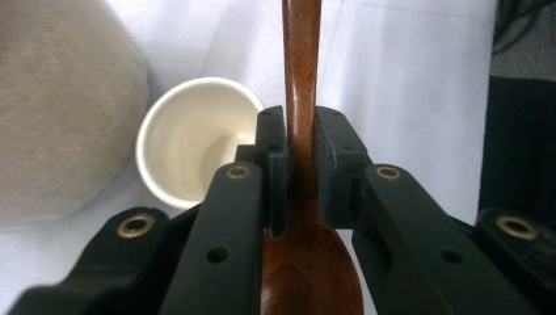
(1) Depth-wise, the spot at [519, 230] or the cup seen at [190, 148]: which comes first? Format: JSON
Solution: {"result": "spot at [519, 230]"}
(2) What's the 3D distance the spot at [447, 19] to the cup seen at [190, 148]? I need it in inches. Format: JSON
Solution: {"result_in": 8.1}
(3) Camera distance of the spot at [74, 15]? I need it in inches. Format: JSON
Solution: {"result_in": 5.1}
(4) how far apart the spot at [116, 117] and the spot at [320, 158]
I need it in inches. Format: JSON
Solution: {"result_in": 5.0}
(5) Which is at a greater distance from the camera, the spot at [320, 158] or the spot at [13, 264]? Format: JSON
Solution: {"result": "spot at [13, 264]"}
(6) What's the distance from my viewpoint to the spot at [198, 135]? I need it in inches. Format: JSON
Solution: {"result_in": 6.7}
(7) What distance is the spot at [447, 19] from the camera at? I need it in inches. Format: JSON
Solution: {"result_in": 8.2}
